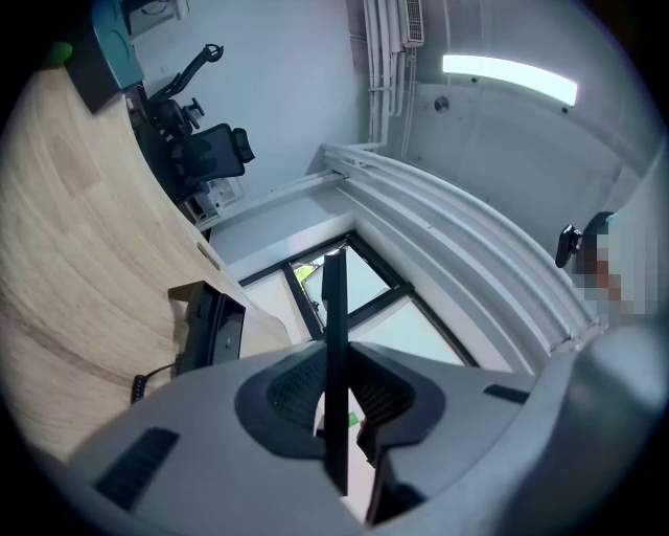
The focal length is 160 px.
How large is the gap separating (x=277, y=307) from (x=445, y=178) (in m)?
2.563

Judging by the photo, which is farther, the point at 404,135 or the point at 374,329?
the point at 404,135

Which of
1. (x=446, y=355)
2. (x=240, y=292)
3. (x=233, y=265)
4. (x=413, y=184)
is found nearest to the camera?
(x=240, y=292)

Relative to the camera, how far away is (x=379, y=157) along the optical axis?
1.198m

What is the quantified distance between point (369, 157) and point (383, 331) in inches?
60.11

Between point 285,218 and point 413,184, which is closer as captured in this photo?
point 413,184

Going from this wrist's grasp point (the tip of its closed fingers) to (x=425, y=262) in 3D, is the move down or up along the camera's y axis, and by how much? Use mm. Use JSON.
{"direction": "up", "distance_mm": 88}

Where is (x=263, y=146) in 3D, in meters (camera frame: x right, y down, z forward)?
(-0.870, -1.476, 1.552)

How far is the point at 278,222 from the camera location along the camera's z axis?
161.7 cm

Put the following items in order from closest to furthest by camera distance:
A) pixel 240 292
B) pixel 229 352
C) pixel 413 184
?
1. pixel 229 352
2. pixel 240 292
3. pixel 413 184

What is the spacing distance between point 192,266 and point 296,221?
1.378 metres

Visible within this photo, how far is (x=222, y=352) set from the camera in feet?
0.641

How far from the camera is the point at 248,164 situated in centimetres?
160.9

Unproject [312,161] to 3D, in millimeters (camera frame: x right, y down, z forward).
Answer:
(-330, -1495, 1990)

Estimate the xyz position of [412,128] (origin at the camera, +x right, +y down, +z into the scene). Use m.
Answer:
(1.113, -2.001, 1.702)

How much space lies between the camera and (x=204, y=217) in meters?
1.488

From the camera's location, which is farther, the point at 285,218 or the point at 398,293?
the point at 285,218

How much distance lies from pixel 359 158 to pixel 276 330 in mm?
1657

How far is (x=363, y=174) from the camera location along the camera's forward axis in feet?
4.811

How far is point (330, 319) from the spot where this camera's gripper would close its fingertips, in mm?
19

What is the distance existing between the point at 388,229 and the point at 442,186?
1.985ft

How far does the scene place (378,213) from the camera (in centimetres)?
155.6

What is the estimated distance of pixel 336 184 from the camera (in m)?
2.065

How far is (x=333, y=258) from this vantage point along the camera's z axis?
132mm

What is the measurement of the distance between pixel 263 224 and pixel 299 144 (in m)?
1.185

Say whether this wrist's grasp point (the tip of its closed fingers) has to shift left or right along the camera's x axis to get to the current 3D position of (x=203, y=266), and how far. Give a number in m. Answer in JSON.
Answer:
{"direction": "left", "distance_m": 0.359}

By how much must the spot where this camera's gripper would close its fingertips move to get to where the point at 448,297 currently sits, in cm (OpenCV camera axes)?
(76.6, 15.9, 81.7)
